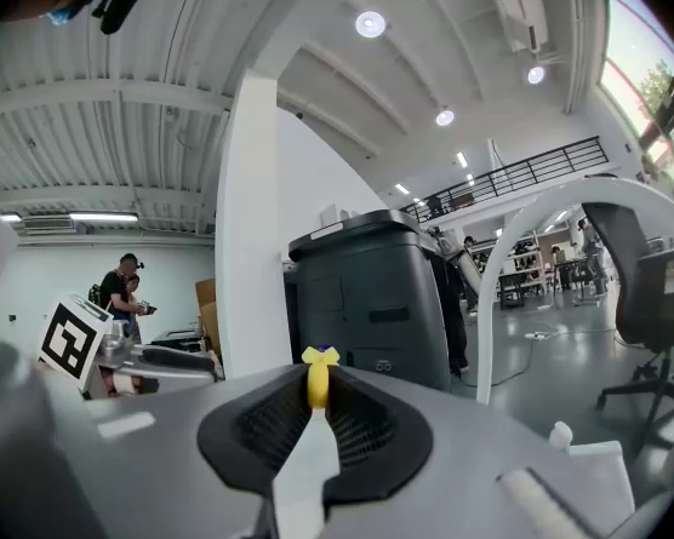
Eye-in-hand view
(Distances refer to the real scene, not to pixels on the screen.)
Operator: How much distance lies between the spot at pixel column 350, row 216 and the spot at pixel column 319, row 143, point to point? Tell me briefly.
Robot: It comes to 133 cm.
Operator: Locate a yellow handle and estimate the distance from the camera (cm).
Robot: column 318, row 386, 9 cm
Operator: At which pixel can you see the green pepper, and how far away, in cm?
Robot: I can't spot any green pepper.
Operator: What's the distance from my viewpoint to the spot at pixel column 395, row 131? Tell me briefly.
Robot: About 468 cm.
